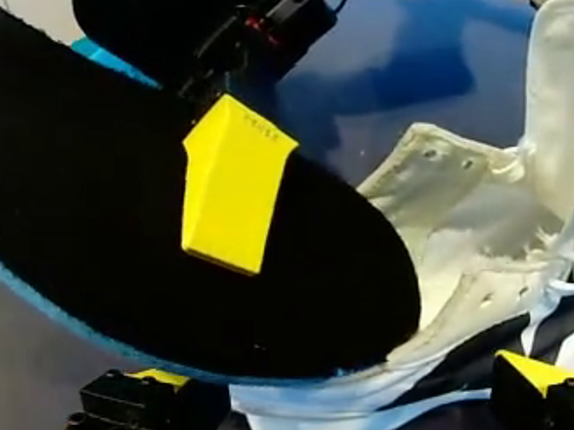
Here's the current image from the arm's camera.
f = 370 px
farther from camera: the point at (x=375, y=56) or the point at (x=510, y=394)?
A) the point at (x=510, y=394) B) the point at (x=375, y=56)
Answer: B) the point at (x=375, y=56)
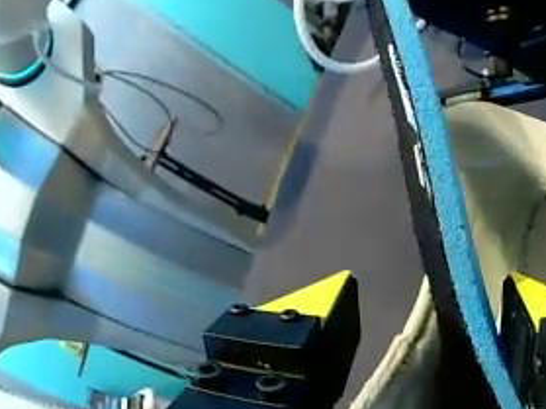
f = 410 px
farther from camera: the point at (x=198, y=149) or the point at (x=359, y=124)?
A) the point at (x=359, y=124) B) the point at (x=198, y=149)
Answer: B) the point at (x=198, y=149)
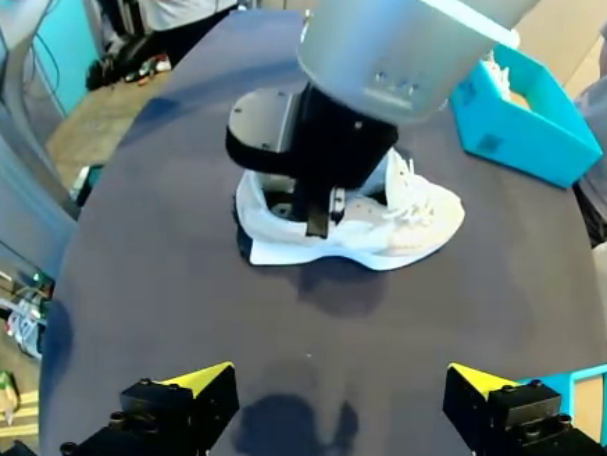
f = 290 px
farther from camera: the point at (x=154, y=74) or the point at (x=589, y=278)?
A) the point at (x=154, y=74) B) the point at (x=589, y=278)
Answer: A) the point at (x=154, y=74)
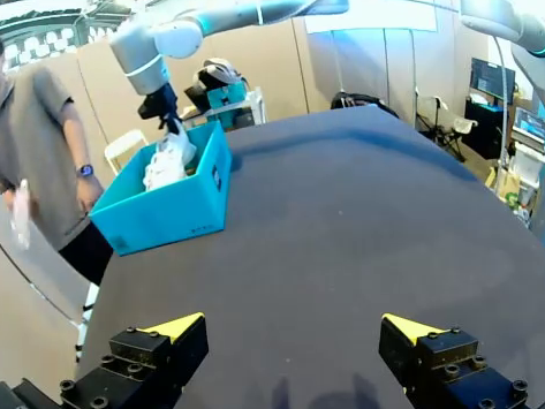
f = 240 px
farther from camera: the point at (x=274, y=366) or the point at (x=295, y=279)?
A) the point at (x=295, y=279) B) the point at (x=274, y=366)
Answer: A) the point at (x=295, y=279)
